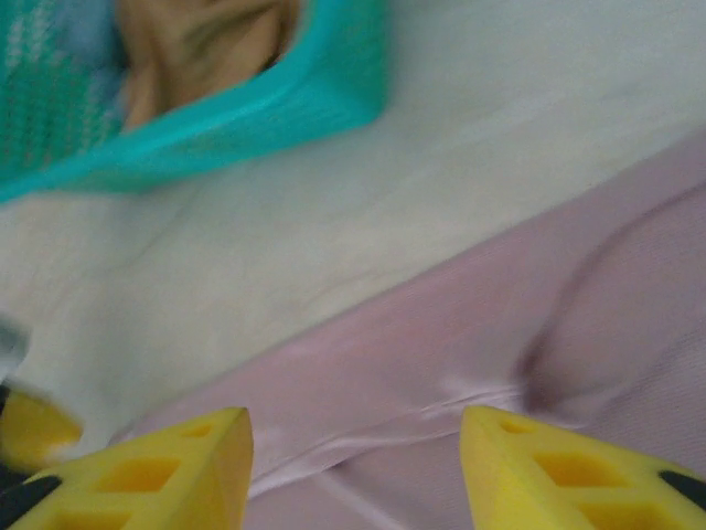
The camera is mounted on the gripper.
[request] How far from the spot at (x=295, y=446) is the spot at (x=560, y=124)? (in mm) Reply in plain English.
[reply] Estimated: 230 millimeters.
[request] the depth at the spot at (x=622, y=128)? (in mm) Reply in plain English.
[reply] Its depth is about 186 millimeters.
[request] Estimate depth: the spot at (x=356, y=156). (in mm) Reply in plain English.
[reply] The spot at (x=356, y=156) sits about 262 millimeters away.
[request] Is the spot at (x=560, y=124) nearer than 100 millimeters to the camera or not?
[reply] no
